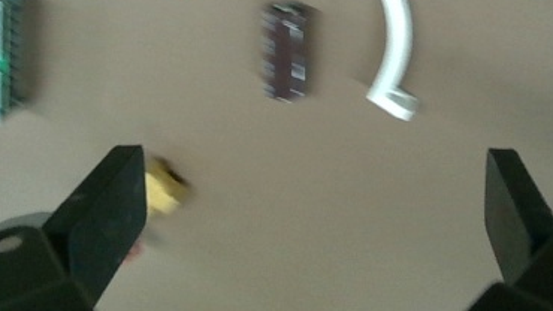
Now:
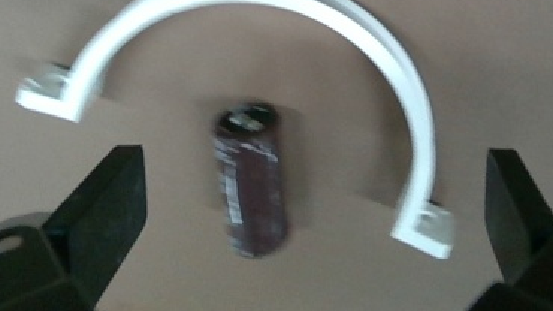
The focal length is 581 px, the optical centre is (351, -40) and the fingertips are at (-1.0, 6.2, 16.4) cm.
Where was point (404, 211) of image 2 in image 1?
[377, 85]
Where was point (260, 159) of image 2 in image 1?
[291, 33]
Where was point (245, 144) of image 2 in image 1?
[283, 21]
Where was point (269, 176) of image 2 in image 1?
[295, 47]
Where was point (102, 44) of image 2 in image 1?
out of view
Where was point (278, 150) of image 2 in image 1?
[304, 31]
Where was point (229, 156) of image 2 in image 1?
[271, 25]
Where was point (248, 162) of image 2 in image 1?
[283, 33]
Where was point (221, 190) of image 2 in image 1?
[262, 48]
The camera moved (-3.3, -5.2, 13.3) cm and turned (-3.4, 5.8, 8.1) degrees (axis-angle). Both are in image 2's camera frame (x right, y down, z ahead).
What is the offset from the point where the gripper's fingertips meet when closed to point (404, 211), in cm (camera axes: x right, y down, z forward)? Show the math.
Same point in image 1: (377, 85)
Lens distortion: small
Corrected for the turn = (377, 85) rotated by (3.4, -5.8, -8.1) degrees = (333, 49)
Shift in y = 49 - 211 = -162 px
Pixels from centre = 49 - (-40) = 89 px
Depth = (focal length × move down - pixels from centre × move ahead) / shift = (581 × (-5.2) - 89 × 13.3) / (-162) = (-3021.2 - 1183.7) / (-162) = -4204.9 / (-162) = 26.0 cm
Right of the camera = (x - centre x) × depth / focal length = (404 - 351) × 26.0 / 581 = 2.4 cm
Down from the camera = (y - centre y) × depth / focal length = (211 - (-40)) × 26.0 / 581 = 11.2 cm
Offset = (right, down, depth) - fingertips = (2.4, 11.2, 26.0) - (-1.0, 6.2, 16.4) = (3.4, 5.0, 9.6) cm
Would the fingertips close on that exact spot? no
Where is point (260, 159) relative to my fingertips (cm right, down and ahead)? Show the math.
Same point in image 1: (291, 33)
Lens distortion: small
Corrected for the turn = (291, 33) rotated by (3.4, -5.8, -8.1) degrees = (240, 11)
Shift in y = 11 - 159 = -148 px
Pixels from centre = 11 - (-40) = 51 px
Depth = (focal length × move down - pixels from centre × move ahead) / shift = (581 × (-5.2) - 51 × 13.3) / (-148) = (-3021.2 - 678.3) / (-148) = -3699.5 / (-148) = 25.0 cm
Right of the camera = (x - centre x) × depth / focal length = (260 - 351) × 25.0 / 581 = -3.9 cm
Down from the camera = (y - centre y) × depth / focal length = (159 - (-40)) × 25.0 / 581 = 8.6 cm
Offset = (right, down, depth) - fingertips = (-3.9, 8.6, 25.0) - (-1.0, 6.2, 16.4) = (-2.9, 2.4, 8.6) cm
Would the fingertips close on that exact spot? no
